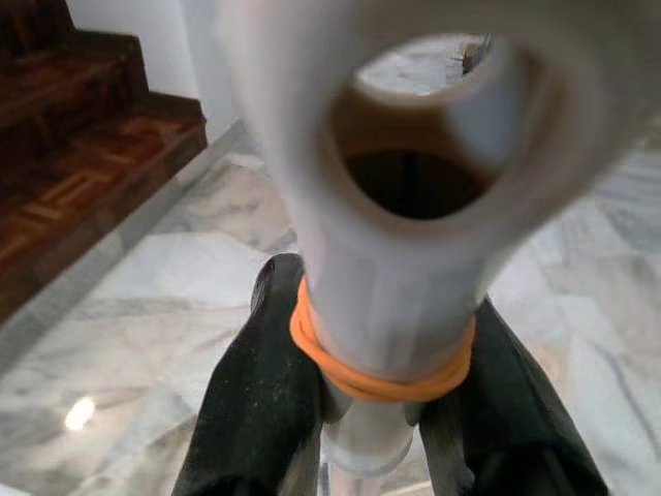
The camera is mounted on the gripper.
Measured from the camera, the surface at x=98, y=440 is 0.802 m away.
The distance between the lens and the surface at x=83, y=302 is 1.041 m.
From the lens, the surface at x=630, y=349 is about 0.983 m away.
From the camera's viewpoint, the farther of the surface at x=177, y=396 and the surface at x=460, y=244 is the surface at x=177, y=396.
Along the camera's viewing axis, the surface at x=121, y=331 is 0.978 m out.
